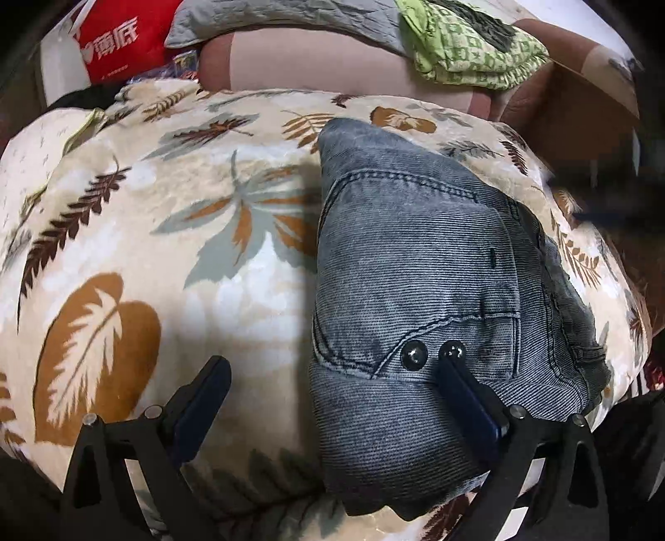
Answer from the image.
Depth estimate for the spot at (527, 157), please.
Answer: 0.402m
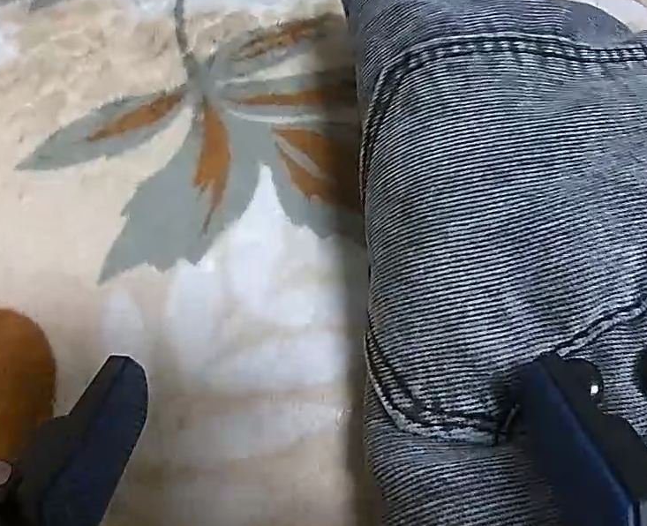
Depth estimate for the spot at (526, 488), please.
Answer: 0.099m
